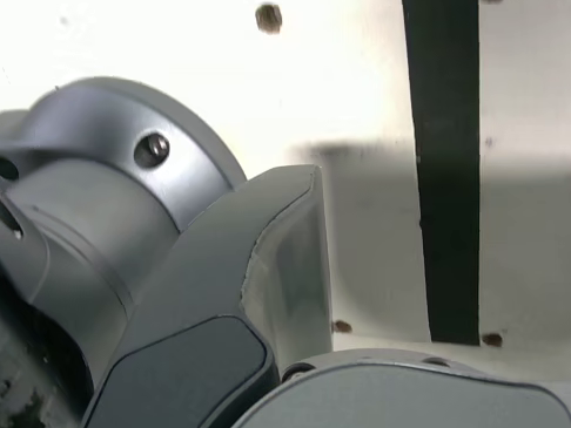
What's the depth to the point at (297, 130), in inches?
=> Around 6.3 in
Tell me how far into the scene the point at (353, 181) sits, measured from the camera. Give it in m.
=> Around 0.163 m
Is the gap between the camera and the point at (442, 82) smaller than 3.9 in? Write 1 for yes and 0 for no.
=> 0
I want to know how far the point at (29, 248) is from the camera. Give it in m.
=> Around 0.119 m
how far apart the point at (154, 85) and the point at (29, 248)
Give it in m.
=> Around 0.076 m
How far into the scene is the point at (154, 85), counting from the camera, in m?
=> Around 0.169 m
